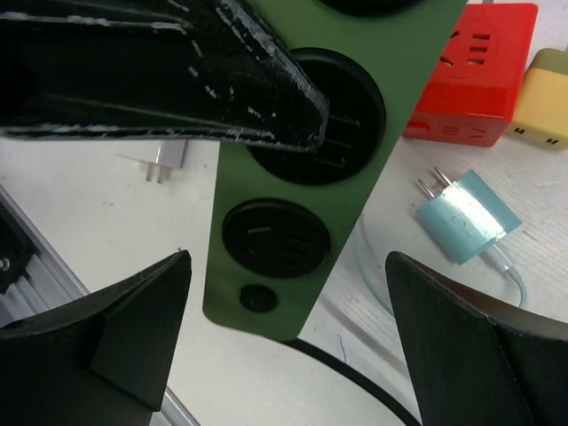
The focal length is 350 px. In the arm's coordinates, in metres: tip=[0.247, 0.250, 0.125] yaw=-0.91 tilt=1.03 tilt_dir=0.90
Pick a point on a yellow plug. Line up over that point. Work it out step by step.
Yellow plug: at (539, 122)
Where the gripper would land: (287, 260)
Gap right in the image ~ 0.117 m
Gap up in the image ~ 0.076 m
Image right, in the arm's axes = (cos(yaw), sin(yaw)) = (cos(-0.91), sin(-0.91)) = (0.614, -0.790)
Image up, in the arm's axes = (-sin(yaw), cos(yaw)) = (0.790, 0.614)
Move = gap right * image right + gap up * image up = 0.117 * (0.614, -0.790) + 0.076 * (0.790, 0.614) = (0.132, -0.046) m
Goal = tip + move = (0.247, 0.250) + (0.132, -0.046) = (0.379, 0.204) m
Distance to move = sqrt(0.132**2 + (-0.046)**2) = 0.140 m
Lined up before moving (within 0.02 m)? 0.140 >= 0.02, so no
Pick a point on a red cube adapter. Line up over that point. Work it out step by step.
Red cube adapter: at (466, 104)
Where the gripper would land: (287, 260)
Gap right in the image ~ 0.078 m
Gap up in the image ~ 0.079 m
Image right, in the arm's axes = (cos(yaw), sin(yaw)) = (cos(-0.91), sin(-0.91)) = (0.614, -0.790)
Image up, in the arm's axes = (-sin(yaw), cos(yaw)) = (0.790, 0.614)
Move = gap right * image right + gap up * image up = 0.078 * (0.614, -0.790) + 0.079 * (0.790, 0.614) = (0.110, -0.013) m
Goal = tip + move = (0.247, 0.250) + (0.110, -0.013) = (0.357, 0.237) m
Distance to move = sqrt(0.110**2 + (-0.013)**2) = 0.111 m
Lined up before moving (within 0.02 m)? 0.111 >= 0.02, so no
